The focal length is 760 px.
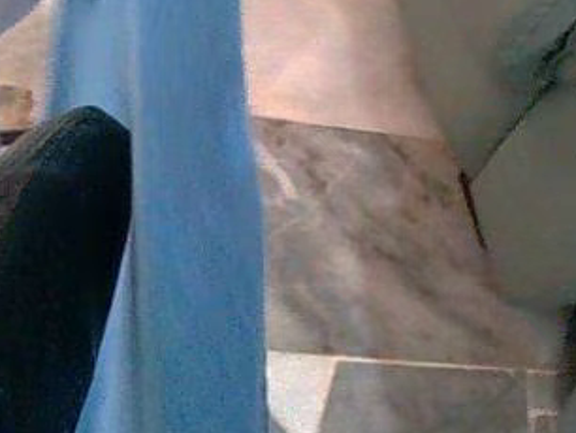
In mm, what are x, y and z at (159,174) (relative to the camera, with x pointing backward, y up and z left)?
(-90, 5, 15)

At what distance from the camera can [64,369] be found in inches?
3.21

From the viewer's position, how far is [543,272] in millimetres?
785

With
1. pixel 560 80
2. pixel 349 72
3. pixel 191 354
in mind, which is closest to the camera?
pixel 191 354

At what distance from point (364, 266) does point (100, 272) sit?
0.810m

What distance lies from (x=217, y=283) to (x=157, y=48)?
0.030m

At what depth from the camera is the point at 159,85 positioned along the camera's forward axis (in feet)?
0.306

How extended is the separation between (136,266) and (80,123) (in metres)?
0.018

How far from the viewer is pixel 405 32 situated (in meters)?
1.063

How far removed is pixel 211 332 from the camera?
0.089 meters

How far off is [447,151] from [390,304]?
23.2 cm

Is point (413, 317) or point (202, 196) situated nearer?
point (202, 196)

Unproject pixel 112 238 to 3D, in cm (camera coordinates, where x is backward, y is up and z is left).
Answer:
(-9.0, -0.2, 2.0)

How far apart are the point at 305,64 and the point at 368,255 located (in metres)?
0.279

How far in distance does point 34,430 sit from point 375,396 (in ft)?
2.539

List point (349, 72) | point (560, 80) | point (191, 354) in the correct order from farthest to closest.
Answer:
point (349, 72)
point (560, 80)
point (191, 354)

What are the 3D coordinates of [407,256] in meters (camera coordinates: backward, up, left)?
(-0.906, -0.047, -0.141)

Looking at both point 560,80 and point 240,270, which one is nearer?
point 240,270

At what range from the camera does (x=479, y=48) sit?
774mm

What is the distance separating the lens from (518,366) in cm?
86.9

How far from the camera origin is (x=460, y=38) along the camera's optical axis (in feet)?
2.706

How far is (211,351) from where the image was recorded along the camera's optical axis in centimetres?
8.9
